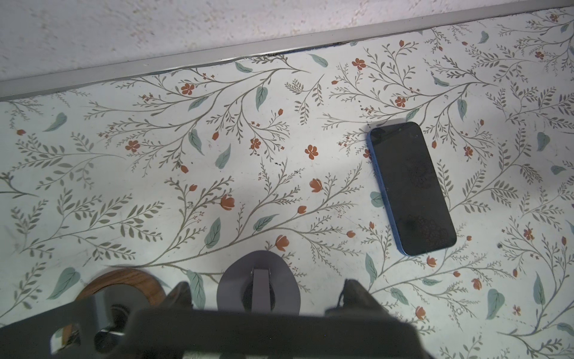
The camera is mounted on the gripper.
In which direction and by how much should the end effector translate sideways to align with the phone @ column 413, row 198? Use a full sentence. To line the gripper up with the phone @ column 413, row 198, it needs to move 0.172 meters right.
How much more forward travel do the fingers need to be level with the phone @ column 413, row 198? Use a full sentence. Counting only the direction the gripper points, the phone @ column 413, row 198 is ahead of the jaw tips by 0.137 meters.
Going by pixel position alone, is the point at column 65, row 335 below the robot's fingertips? Yes.
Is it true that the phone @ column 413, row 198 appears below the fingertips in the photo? No.
